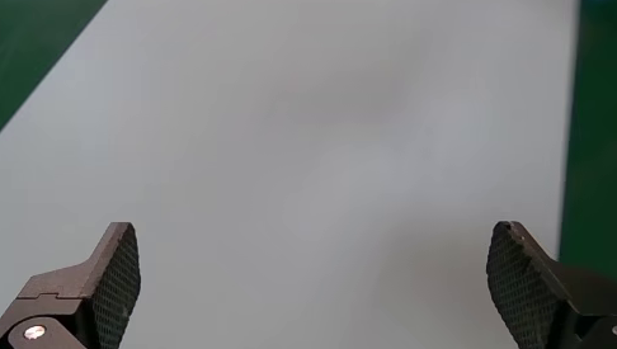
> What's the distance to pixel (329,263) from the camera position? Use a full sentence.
The distance between the lens and pixel (329,263) is 48.7 cm.
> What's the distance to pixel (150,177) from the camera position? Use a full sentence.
The distance between the lens and pixel (150,177) is 48.1 cm.
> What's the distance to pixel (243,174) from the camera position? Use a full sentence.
The distance between the lens and pixel (243,174) is 50.7 cm.
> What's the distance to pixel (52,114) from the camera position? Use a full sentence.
The distance between the lens and pixel (52,114) is 48.5 cm.
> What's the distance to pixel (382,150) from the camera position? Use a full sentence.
The distance between the lens and pixel (382,150) is 56.3 cm.
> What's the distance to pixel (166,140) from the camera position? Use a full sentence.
The distance between the lens and pixel (166,140) is 50.3 cm.
